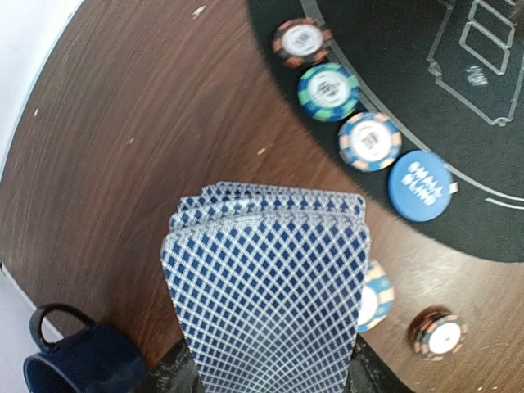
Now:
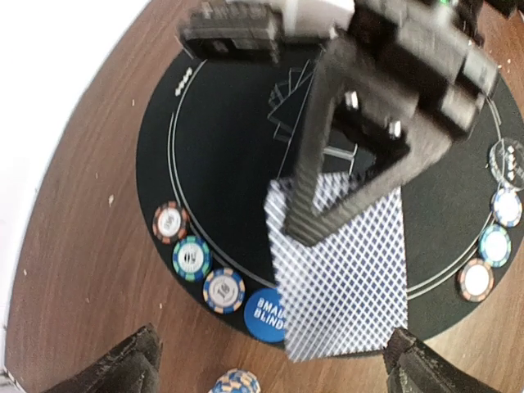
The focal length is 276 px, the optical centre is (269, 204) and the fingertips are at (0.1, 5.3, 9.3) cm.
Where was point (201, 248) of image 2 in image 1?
[348, 80]
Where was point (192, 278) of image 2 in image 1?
[327, 116]
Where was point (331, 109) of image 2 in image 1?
out of view
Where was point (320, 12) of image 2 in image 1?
out of view
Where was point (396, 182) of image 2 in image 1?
out of view
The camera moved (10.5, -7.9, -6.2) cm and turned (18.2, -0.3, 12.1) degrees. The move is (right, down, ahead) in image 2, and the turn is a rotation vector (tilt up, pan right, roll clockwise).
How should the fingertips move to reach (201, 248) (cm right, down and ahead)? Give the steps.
Match in image 1: (348, 80)
Lens distortion: large, but it mostly cancels out here
Corrected for the turn = (348, 80) rotated by (-18.2, 0.3, -12.1) degrees = (326, 162)
Parallax in x = 326 − 201 = 125 px
Pixels from centre = 326 − 269 = 57 px
Depth = (focal length × move right − pixels from centre × move ahead) / parallax = (276 × 10.5 − 57 × (-6.2)) / 125 = (2898 − (-353.4)) / 125 = 3251.4 / 125 = 26.0 cm
Right of the camera ≈ -6.6 cm
Down from the camera ≈ 4.2 cm
From the fingertips = (right, down, depth) − fingertips = (-6.6, 4.2, 26.0) − (0.1, 5.3, 9.3) = (-6.7, -1.1, 16.7) cm
If I closed now, would that point be between the fingertips? no
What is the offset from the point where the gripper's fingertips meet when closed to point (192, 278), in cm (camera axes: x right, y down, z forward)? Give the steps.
Match in image 1: (327, 116)
Lens distortion: small
Corrected for the turn = (327, 116) rotated by (-18.2, 0.3, -12.1) degrees = (316, 196)
Parallax in x = 316 − 192 = 124 px
Pixels from centre = 316 − 269 = 47 px
Depth = (focal length × move right − pixels from centre × move ahead) / parallax = (276 × 10.5 − 47 × (-6.2)) / 124 = (2898 − (-291.4)) / 124 = 3189.4 / 124 = 25.7 cm
Right of the camera ≈ -7.5 cm
Down from the camera ≈ 7.2 cm
From the fingertips = (right, down, depth) − fingertips = (-7.5, 7.2, 25.7) − (0.1, 5.3, 9.3) = (-7.6, 1.9, 16.4) cm
If I closed now, would that point be between the fingertips? no
